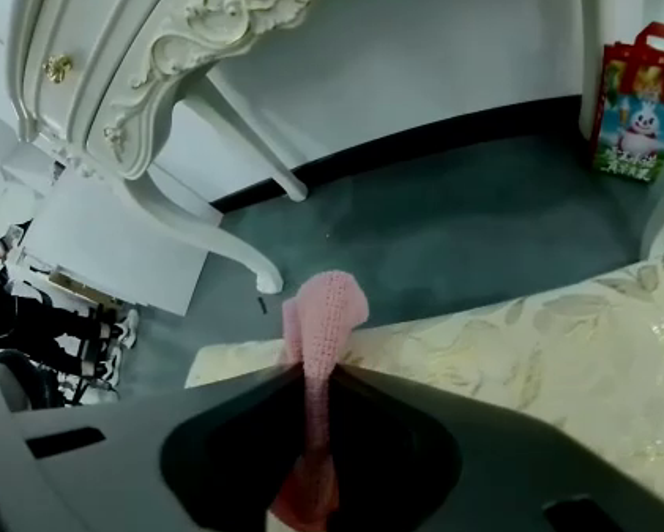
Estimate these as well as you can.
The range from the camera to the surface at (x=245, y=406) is 0.068 m.
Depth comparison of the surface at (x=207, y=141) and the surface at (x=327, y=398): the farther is the surface at (x=207, y=141).
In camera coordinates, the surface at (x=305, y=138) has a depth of 0.698 m.
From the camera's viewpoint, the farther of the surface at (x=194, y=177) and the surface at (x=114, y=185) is the surface at (x=194, y=177).
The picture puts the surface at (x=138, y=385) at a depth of 1.027 m.
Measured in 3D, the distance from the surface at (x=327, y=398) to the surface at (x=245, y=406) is 0.046 m.
